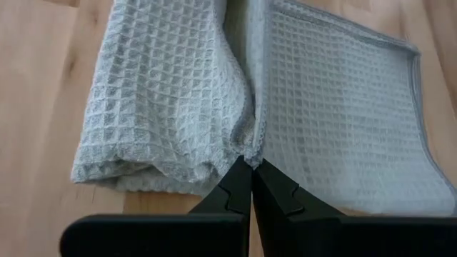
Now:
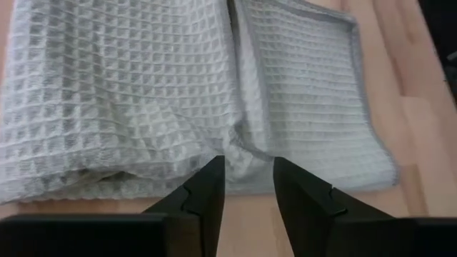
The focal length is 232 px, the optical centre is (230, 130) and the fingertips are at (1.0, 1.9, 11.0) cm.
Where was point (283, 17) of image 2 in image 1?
[348, 43]
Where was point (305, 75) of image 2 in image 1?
[366, 99]
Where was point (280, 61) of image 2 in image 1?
[344, 84]
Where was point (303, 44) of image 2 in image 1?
[365, 69]
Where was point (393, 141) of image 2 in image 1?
[451, 171]
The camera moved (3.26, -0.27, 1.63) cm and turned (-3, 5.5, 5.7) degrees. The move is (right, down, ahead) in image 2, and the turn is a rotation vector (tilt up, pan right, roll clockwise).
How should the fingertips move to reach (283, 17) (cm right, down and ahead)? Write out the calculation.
Same point in image 1: (348, 43)
Lens distortion: small
With the camera's turn undone = (348, 43) rotated by (3, -5.5, -5.7) degrees = (314, 23)
Parallax in x = 314 - 283 = 31 px
Pixels from centre = 314 - 230 = 84 px
Depth = (focal length * move right - pixels from centre * move ahead) / parallax = (232 * 3.26 - 84 * 1.63) / 31 = (756.32 - 136.92) / 31 = 619.4 / 31 = 20.0 cm
Right of the camera = (x - centre x) * depth / focal length = (283 - 230) * 20.0 / 232 = 4.6 cm
Down from the camera = (y - centre y) * depth / focal length = (17 - 130) * 20.0 / 232 = -9.7 cm
From the fingertips = (right, down, depth) - fingertips = (4.6, -9.7, 20.0) - (1.0, 1.9, 11.0) = (3.6, -11.6, 9.0) cm
Is that point where the fingertips would close? no
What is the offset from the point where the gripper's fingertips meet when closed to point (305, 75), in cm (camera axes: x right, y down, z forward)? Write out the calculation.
Same point in image 1: (366, 99)
Lens distortion: small
With the camera's turn undone = (366, 99) rotated by (3, -5.5, -5.7) degrees = (335, 77)
Parallax in x = 335 - 305 = 30 px
Pixels from centre = 335 - 230 = 105 px
Depth = (focal length * move right - pixels from centre * move ahead) / parallax = (232 * 3.26 - 105 * 1.63) / 30 = (756.32 - 171.15) / 30 = 585.17 / 30 = 19.5 cm
Right of the camera = (x - centre x) * depth / focal length = (305 - 230) * 19.5 / 232 = 6.3 cm
Down from the camera = (y - centre y) * depth / focal length = (75 - 130) * 19.5 / 232 = -4.6 cm
From the fingertips = (right, down, depth) - fingertips = (6.3, -4.6, 19.5) - (1.0, 1.9, 11.0) = (5.3, -6.5, 8.5) cm
Is that point where the fingertips would close? no
